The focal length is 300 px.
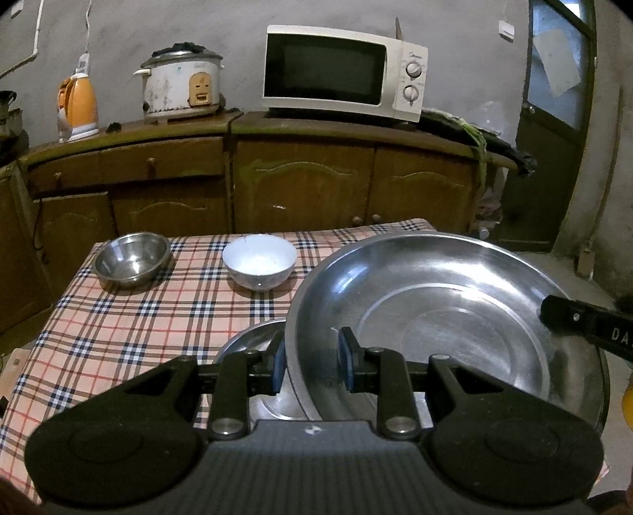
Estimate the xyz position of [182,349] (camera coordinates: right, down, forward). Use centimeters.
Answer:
(-19.7, 11.7, 39.8)

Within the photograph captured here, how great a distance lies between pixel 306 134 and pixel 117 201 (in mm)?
592

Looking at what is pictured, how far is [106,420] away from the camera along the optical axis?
5.1 cm

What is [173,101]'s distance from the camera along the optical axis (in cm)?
71.7

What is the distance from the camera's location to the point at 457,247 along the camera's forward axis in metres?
0.231

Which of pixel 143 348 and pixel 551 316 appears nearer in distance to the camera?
pixel 551 316

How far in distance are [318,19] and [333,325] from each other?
125.8cm

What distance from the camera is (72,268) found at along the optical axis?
2.637 feet

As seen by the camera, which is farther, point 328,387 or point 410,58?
point 410,58

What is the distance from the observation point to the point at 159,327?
0.425 meters

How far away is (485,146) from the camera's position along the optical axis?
0.719 meters

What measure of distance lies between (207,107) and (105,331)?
0.746m

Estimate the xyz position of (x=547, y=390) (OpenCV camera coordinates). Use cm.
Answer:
(15.6, 8.1, 13.9)

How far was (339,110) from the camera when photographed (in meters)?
0.745

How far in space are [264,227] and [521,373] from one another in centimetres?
76.7

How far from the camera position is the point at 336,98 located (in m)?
0.726

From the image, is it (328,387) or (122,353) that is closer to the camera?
(328,387)
